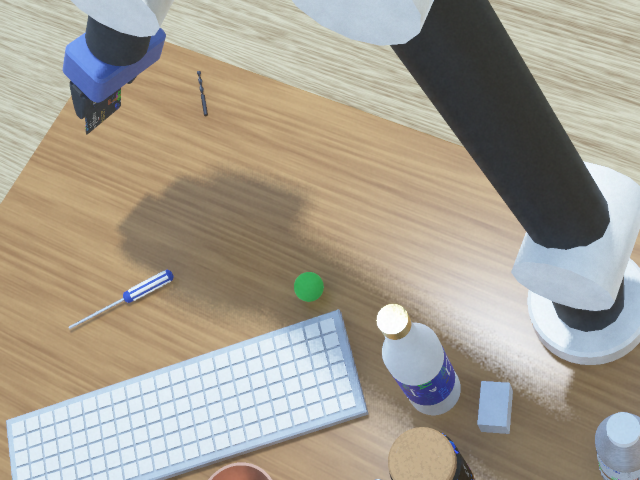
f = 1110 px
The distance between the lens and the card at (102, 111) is 1.26 m.
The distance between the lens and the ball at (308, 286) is 1.30 m.
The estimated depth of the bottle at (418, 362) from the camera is 1.10 m.
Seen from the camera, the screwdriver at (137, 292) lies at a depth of 1.38 m.
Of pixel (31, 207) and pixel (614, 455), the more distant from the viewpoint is pixel (31, 207).
